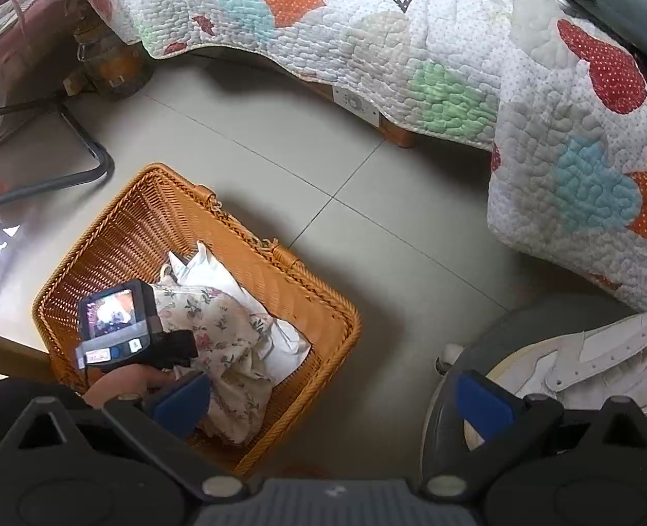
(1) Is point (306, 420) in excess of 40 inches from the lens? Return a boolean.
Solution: false
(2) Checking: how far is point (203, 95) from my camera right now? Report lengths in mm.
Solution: 823 millimetres
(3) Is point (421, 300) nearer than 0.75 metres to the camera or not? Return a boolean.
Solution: true
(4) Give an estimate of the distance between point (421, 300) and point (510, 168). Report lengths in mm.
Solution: 335 millimetres
